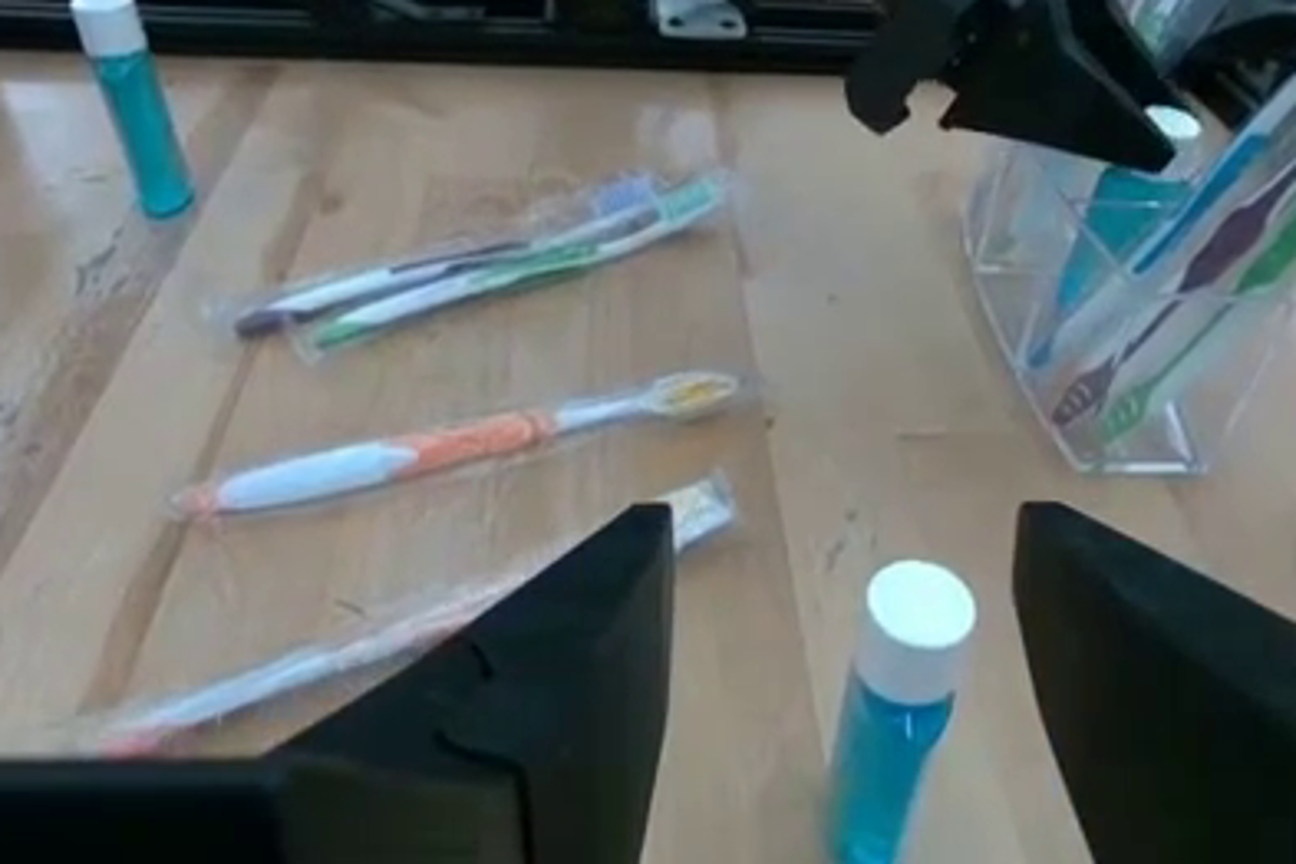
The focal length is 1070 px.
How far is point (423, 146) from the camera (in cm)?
52.4
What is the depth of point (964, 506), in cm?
36.3
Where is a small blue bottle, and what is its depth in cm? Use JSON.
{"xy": [100, 8], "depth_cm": 41.0}
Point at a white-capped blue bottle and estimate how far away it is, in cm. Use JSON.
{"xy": [921, 605], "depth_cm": 21.5}
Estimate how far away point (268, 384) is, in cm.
38.2
